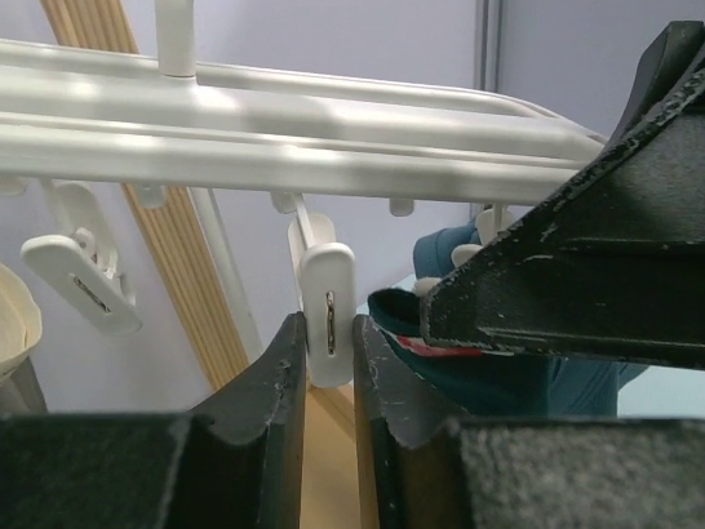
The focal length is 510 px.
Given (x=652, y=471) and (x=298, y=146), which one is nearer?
(x=652, y=471)

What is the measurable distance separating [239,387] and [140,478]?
6.2 centimetres

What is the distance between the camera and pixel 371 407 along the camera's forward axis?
0.276 feet

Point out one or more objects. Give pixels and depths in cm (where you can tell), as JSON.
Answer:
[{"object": "sock", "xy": [528, 391]}, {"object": "peg", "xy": [329, 278], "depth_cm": 14.4}, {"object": "hanger", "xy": [243, 134]}]

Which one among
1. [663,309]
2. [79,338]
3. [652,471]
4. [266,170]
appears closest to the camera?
[652,471]

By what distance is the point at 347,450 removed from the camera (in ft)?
1.89

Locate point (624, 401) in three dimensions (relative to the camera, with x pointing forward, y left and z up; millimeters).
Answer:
(598, -318, -161)

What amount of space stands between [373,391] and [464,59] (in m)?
0.71

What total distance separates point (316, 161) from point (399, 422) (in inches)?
3.36

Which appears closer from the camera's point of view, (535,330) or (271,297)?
(535,330)

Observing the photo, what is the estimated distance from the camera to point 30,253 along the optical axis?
0.13 metres

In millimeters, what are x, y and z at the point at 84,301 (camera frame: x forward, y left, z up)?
(141, 77, -10)

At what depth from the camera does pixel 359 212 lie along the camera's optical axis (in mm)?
714

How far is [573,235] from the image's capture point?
3.94 inches

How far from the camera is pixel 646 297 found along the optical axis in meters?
0.10

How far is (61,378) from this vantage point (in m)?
0.53

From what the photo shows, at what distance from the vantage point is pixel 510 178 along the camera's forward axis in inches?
5.76

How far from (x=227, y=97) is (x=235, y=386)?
0.09 meters
